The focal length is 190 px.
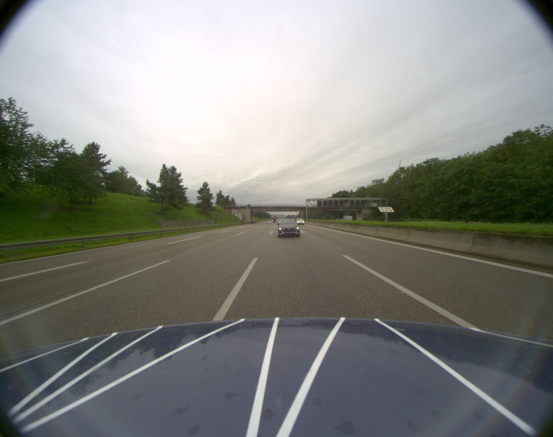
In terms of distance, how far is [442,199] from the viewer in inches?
1756

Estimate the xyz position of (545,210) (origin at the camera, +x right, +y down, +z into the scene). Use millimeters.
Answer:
(37974, -1514, 27560)

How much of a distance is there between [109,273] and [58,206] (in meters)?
24.2

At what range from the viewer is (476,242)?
6.89 meters

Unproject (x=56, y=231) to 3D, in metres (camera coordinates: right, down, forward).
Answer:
(-22.58, 1.09, 19.81)

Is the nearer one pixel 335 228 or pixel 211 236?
pixel 211 236

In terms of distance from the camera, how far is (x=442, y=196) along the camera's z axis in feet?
145

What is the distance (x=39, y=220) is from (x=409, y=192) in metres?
74.5

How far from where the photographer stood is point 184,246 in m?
13.2

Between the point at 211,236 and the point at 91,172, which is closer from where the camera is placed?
the point at 211,236

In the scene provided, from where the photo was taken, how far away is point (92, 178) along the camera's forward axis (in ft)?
79.1

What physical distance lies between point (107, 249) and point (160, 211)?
34.3m

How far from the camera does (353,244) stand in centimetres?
1136

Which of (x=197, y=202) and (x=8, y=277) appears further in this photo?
(x=197, y=202)

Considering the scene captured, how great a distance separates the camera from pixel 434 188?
45.0 metres

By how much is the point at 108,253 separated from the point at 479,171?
182ft

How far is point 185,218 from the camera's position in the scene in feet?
159

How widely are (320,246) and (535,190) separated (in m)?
40.2

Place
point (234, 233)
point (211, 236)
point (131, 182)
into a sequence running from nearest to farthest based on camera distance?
point (211, 236), point (234, 233), point (131, 182)

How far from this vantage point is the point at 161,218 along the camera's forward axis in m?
38.9

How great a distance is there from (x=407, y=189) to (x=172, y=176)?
6271 centimetres

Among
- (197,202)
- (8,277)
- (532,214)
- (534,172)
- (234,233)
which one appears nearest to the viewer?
(8,277)

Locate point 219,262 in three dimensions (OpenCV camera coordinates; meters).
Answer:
(-2.30, 1.67, 7.68)
